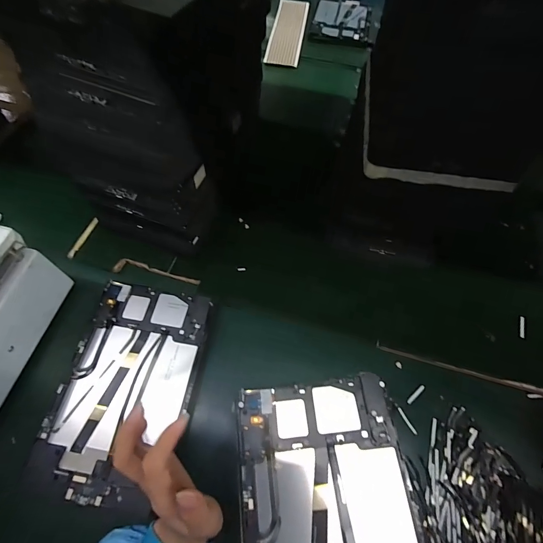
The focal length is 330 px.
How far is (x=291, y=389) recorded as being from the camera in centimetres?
33.6

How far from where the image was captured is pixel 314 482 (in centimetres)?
29.6

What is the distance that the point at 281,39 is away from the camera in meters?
0.844

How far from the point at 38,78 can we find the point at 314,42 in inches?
29.58

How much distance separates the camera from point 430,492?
362 millimetres

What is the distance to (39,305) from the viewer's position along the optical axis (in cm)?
41.1

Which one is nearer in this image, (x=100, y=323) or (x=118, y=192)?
(x=118, y=192)

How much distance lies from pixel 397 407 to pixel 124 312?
1.204 ft

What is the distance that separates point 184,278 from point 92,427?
20.8 centimetres

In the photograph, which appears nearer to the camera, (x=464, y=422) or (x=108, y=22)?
(x=108, y=22)

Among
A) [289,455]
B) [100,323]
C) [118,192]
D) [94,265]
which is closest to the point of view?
[289,455]

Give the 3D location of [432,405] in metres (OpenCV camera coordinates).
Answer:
(0.198, 0.165, 0.405)

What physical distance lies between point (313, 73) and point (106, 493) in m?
0.901

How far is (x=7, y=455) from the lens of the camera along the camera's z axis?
1.227ft

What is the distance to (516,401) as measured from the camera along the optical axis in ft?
1.342

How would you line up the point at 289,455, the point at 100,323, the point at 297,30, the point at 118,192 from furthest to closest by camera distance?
the point at 297,30 → the point at 100,323 → the point at 118,192 → the point at 289,455

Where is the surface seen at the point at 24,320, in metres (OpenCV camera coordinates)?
(-0.297, 0.059, 0.396)

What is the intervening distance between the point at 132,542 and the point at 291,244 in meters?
0.395

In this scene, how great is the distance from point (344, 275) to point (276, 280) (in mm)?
102

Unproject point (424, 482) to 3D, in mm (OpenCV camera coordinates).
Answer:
(171, 235, 367)

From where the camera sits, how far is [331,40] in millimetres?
845

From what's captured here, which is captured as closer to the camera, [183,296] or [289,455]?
[289,455]

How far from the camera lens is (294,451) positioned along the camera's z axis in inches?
12.23
